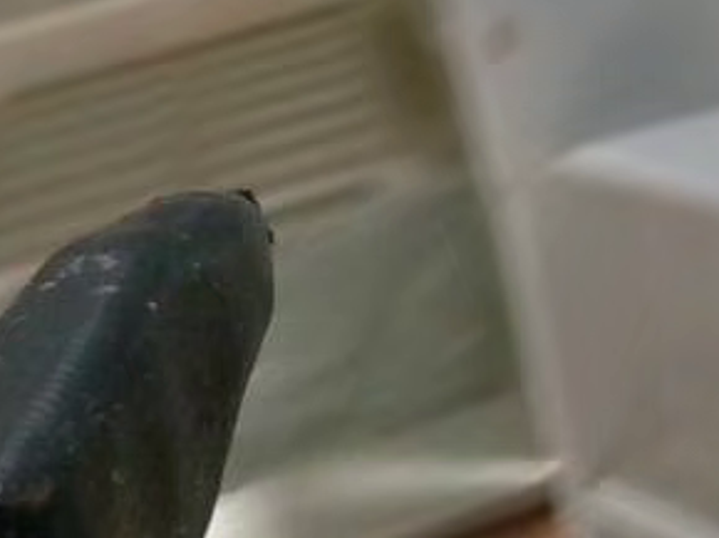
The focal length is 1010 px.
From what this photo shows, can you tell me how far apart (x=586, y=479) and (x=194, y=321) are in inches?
18.38

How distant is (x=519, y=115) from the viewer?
394 mm

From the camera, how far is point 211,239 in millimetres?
89

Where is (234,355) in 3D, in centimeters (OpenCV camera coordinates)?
(-1.1, 0.8, 9.4)

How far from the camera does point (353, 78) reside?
79.1cm

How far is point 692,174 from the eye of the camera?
383 millimetres

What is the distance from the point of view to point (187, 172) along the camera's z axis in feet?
2.449

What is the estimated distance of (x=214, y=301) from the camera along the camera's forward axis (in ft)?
0.288

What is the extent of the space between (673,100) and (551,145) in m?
0.052

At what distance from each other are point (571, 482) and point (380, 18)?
45.6 centimetres

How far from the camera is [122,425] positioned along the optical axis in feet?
0.233

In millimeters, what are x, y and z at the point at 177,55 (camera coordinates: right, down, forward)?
(-151, -180, 876)

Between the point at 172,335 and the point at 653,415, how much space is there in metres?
0.466

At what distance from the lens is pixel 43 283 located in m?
0.081

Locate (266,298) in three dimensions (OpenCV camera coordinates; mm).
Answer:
(-9, 3, 107)

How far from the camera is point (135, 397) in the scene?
0.072 metres

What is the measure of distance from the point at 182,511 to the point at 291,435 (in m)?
0.694
